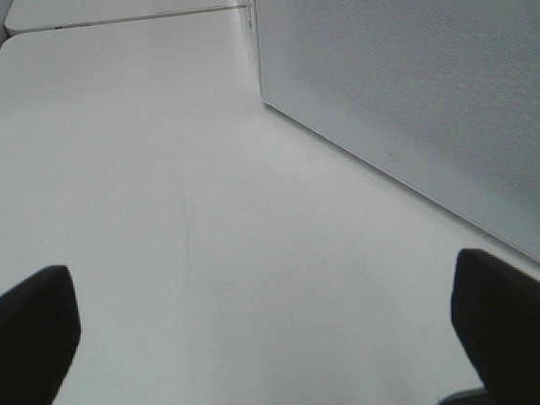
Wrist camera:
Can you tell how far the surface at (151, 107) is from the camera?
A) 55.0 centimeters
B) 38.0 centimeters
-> A
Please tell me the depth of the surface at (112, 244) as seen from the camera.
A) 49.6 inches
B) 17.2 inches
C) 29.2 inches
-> B
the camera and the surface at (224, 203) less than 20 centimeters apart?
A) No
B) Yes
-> A
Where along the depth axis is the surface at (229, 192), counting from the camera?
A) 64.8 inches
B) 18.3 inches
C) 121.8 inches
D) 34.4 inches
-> B
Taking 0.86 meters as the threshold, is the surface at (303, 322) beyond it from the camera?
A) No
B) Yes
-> A
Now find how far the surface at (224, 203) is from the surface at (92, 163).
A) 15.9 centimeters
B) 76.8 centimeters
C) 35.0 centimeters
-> A
